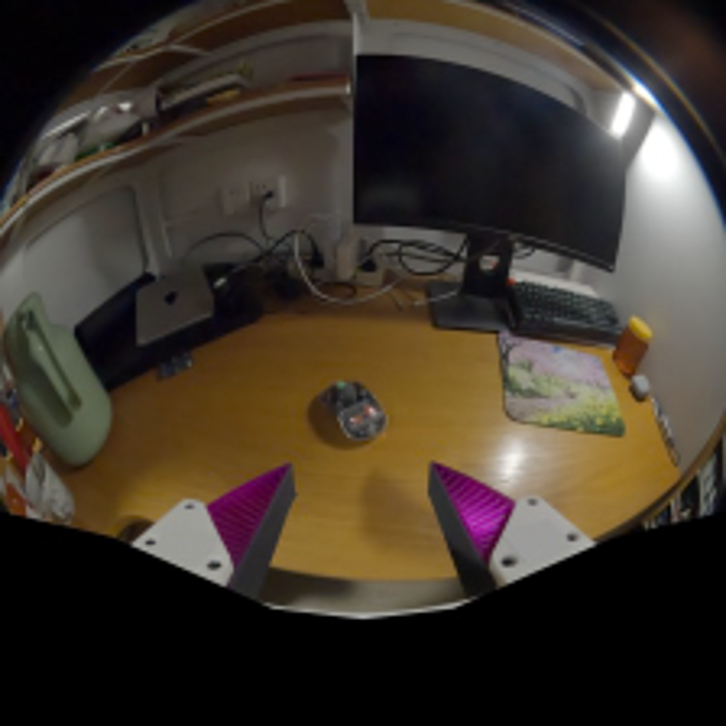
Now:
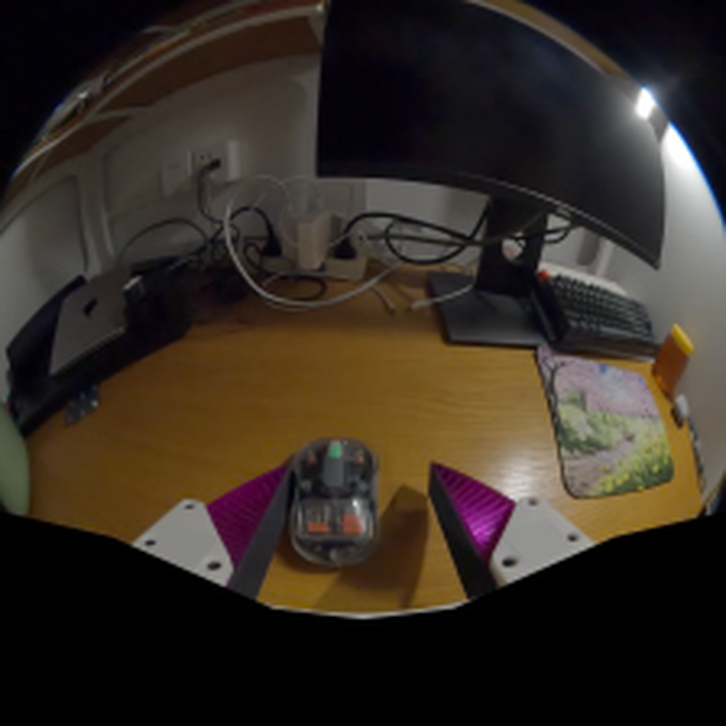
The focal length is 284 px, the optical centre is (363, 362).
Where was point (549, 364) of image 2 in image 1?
[507, 342]
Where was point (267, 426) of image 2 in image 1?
[324, 369]
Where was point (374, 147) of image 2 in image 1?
[387, 206]
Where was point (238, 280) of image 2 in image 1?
[292, 284]
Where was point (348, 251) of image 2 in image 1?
[371, 266]
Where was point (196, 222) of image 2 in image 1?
[252, 237]
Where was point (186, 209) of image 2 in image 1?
[243, 225]
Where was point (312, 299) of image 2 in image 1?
[348, 299]
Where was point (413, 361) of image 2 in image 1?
[411, 337]
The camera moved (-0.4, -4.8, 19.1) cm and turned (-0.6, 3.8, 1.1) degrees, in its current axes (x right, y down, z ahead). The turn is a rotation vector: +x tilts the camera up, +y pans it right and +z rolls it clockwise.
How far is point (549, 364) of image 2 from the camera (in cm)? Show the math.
Same point in image 1: (507, 342)
Lens distortion: too large to triangulate
Depth by eye: about 30.8 cm
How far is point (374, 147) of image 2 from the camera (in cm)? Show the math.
Same point in image 1: (387, 206)
Lens distortion: too large to triangulate
Depth by eye: about 21.1 cm
